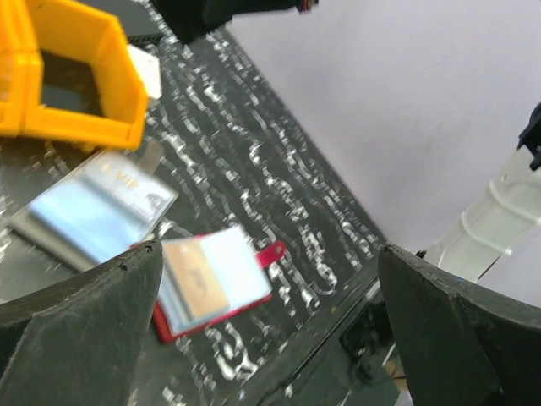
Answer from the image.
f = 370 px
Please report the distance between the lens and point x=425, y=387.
10.3cm

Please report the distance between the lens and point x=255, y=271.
44.8cm

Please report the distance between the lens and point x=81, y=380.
8.7cm

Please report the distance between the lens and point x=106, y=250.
34.4cm

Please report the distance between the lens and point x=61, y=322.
7.9cm

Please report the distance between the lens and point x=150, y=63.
56.2cm

